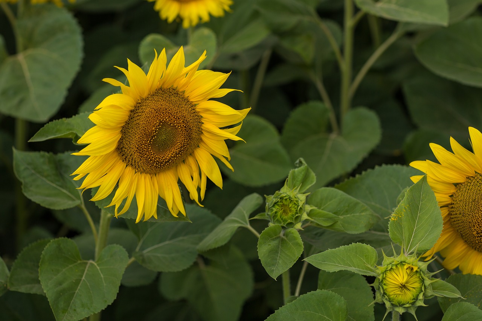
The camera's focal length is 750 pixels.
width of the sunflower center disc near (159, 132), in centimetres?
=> 7.6
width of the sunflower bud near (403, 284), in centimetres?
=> 6.3
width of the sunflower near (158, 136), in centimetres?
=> 19.0
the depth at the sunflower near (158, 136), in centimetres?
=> 80.1
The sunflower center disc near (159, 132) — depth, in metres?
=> 0.801
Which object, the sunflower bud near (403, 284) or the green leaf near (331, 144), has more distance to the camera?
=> green leaf
